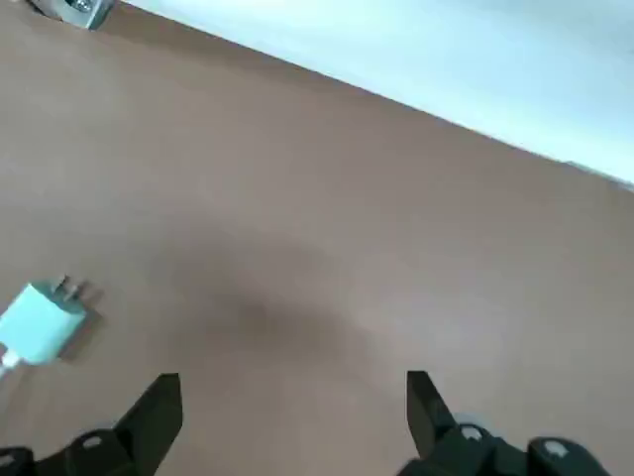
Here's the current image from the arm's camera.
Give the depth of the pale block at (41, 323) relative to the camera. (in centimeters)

27.5cm from the camera.

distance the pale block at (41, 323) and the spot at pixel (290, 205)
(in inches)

About 7.9in, straight-line.

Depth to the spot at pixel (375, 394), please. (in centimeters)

It's roughly 28.6cm from the lens.

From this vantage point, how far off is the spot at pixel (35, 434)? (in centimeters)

28.3cm.

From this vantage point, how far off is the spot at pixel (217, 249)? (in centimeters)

It's about 30.0cm away.

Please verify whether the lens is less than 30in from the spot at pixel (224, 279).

Yes.

